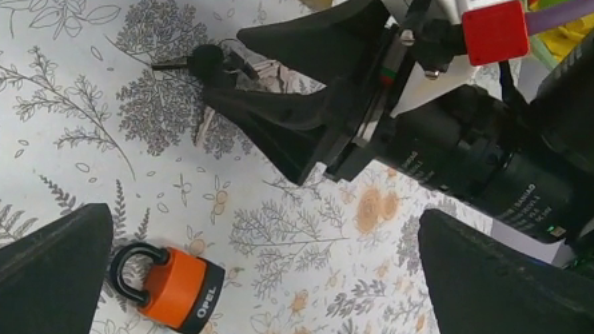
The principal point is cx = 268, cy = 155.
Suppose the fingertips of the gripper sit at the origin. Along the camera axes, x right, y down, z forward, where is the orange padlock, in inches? (-2.0, 2.5, 6.1)
